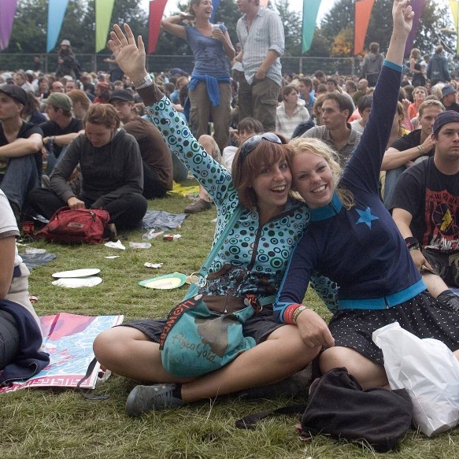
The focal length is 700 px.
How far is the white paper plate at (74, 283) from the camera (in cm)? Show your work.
Endpoints: (52, 284), (102, 281)
True size ≈ 38.5 cm
Apparent size = sqrt((102 - 52)^2 + (284 - 281)^2) = 50 px
Depth = focal length * true size / apparent size = 700 * 38.5 / 50 = 539.0 cm
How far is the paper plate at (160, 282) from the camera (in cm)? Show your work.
Endpoints: (139, 285), (187, 276)
True size ≈ 37.1 cm
Apparent size = sqrt((187 - 139)^2 + (285 - 276)^2) = 49 px
Depth = focal length * true size / apparent size = 700 * 37.1 / 49 = 530.0 cm
